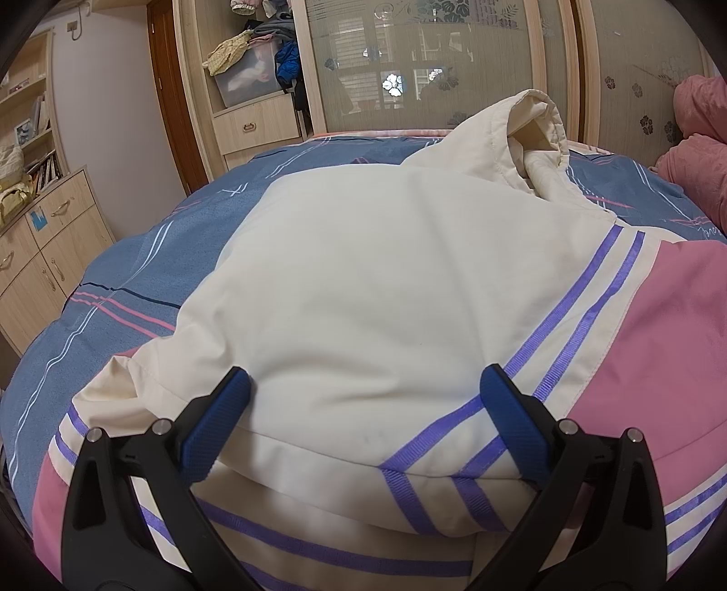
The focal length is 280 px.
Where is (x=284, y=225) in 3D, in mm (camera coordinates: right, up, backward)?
(-43, 34, -145)

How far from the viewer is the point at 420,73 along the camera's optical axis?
2.311 ft

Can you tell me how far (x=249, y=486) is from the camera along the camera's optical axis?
0.276 ft

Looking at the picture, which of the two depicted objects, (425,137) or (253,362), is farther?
(425,137)

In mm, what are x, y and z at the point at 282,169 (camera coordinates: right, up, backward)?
(-168, 246, -523)

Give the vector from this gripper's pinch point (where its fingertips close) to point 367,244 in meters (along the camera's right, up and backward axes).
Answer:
(0.002, 0.056, 0.000)

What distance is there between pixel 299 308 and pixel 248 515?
3.60 inches

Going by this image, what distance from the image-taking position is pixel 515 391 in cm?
8.2

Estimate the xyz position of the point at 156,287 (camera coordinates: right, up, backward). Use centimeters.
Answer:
(-21.2, 0.2, -22.9)

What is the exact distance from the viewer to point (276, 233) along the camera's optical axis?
0.141m

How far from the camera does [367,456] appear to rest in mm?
84

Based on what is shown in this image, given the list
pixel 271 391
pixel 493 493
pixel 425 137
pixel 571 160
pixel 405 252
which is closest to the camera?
pixel 493 493

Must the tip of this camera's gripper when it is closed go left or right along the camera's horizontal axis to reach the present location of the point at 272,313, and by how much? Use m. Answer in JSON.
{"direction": "left", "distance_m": 0.039}

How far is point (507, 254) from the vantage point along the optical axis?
5.13 inches

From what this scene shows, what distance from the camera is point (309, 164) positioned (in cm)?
51.9

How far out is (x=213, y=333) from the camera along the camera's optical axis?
0.375 feet

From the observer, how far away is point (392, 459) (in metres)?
0.083

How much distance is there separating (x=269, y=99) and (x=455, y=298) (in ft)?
3.876

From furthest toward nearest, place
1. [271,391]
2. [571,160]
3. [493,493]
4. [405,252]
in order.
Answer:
[571,160]
[405,252]
[271,391]
[493,493]

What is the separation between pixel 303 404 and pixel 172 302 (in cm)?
18.6

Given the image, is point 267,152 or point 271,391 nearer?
point 271,391

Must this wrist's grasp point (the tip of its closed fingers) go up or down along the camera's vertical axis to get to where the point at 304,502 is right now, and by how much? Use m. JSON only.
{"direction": "down", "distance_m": 0.044}

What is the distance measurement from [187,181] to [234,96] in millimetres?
1198

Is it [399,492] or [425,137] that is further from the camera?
[425,137]

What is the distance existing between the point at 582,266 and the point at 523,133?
1.242 ft

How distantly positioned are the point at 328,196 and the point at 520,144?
0.385m

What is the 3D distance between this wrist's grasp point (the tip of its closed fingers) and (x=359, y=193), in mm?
92
